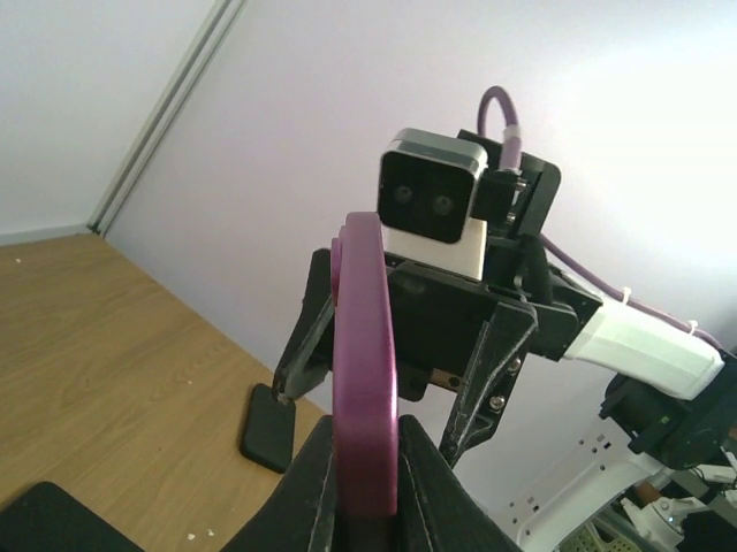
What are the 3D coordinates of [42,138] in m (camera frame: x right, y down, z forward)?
(-0.430, -0.189, 0.591)

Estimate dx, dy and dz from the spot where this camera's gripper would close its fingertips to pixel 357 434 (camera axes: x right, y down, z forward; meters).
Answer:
(-0.002, -0.013, -0.033)

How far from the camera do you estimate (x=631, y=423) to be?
1.506 ft

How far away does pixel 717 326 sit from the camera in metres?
0.73

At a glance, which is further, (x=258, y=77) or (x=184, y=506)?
(x=258, y=77)

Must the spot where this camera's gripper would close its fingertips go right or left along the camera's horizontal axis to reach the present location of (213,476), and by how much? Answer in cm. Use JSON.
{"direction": "left", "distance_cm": 18.0}

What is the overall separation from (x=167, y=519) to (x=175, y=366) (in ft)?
0.76

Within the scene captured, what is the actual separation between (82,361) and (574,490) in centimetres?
57.5

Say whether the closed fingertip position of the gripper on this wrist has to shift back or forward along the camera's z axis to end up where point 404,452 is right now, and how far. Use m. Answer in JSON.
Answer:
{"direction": "back", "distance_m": 0.022}

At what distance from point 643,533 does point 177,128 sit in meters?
1.48

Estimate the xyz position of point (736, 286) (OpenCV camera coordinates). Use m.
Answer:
(0.591, 0.010, 0.715)

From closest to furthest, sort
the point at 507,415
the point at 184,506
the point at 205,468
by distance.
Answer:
the point at 184,506, the point at 205,468, the point at 507,415

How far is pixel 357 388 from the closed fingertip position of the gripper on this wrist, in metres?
0.04

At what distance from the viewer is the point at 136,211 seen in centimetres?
81.5

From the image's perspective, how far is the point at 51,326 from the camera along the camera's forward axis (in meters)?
0.55

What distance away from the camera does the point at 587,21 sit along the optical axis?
666 millimetres

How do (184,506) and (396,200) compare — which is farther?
(184,506)

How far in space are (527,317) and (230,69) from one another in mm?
723

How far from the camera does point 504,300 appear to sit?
0.700 feet

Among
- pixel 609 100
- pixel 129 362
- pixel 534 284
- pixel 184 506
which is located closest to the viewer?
pixel 534 284

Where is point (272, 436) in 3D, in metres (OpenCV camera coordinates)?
(-0.132, 0.217, 0.627)

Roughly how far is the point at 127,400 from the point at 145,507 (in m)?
0.14

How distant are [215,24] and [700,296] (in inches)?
35.44

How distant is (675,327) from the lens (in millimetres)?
403

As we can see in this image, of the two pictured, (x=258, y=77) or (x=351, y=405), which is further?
(x=258, y=77)

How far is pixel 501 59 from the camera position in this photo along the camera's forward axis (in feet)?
2.27

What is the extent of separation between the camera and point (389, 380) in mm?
65
